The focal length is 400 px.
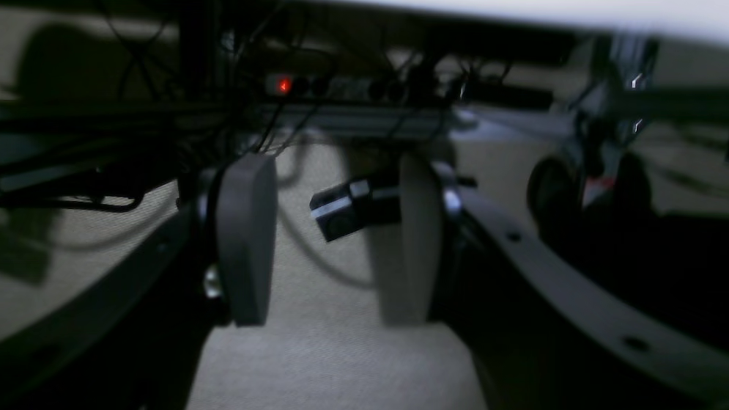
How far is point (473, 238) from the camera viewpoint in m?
0.09

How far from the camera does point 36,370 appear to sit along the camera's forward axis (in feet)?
0.16

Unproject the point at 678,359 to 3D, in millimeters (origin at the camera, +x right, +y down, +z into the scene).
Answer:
(38, 19, 52)

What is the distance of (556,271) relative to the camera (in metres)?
0.07

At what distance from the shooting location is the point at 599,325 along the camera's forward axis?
0.192 ft

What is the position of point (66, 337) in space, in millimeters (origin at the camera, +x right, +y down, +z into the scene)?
(-42, 19, 54)

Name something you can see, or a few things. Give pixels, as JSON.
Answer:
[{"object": "tiny red light", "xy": [283, 83]}]

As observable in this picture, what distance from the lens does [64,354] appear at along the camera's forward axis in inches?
2.00

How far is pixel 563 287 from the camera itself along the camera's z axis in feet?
0.22

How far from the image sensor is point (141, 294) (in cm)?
6.4

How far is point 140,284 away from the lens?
0.216 feet
